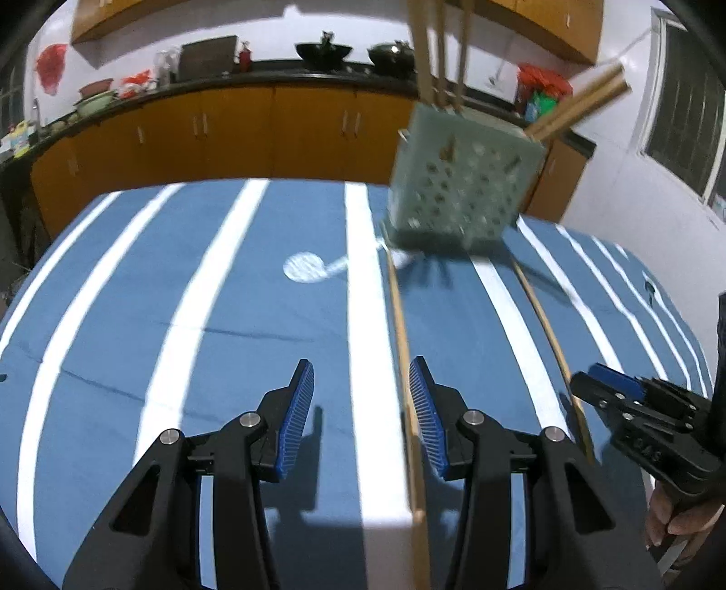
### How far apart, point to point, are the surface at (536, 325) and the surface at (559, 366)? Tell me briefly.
Approximately 0.048 m.

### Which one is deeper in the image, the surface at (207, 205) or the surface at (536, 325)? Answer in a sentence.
The surface at (207, 205) sits farther back.

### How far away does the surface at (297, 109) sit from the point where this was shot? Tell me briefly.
1.093 m.

